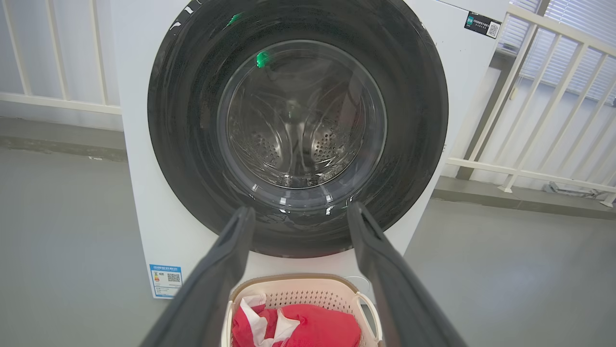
Q1. Range to the surface at (x=471, y=210)?
(A) 68.3 centimeters (B) 122.6 centimeters (C) 220.2 centimeters (D) 395.4 centimeters
A1. (B)

Q2. For this image, is the white railing near (x=529, y=168) less than 96 centimeters away from the camera?
(A) No (B) Yes
A2. (A)

Q3. How far away from the viewer does the cream basket near (x=294, y=284) sit?
(A) 73.2 centimeters (B) 35.0 centimeters (C) 50.6 centimeters (D) 24.2 centimeters
A3. (C)

